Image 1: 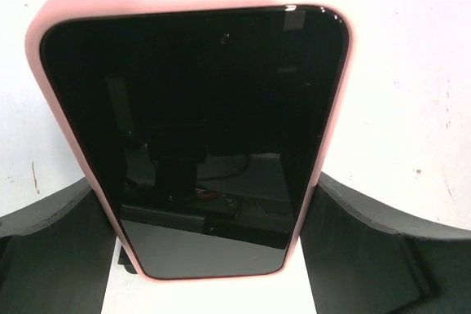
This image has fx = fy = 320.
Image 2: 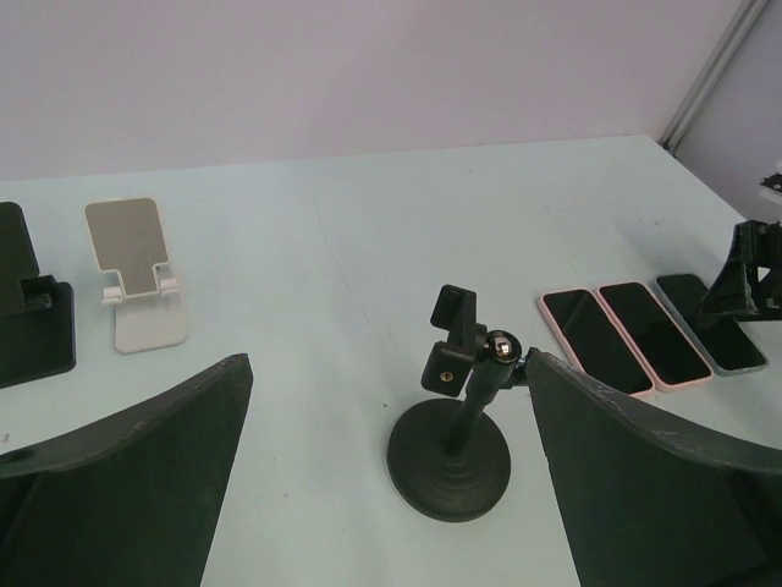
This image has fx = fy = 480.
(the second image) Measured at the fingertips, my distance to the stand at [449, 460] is 302 millimeters.
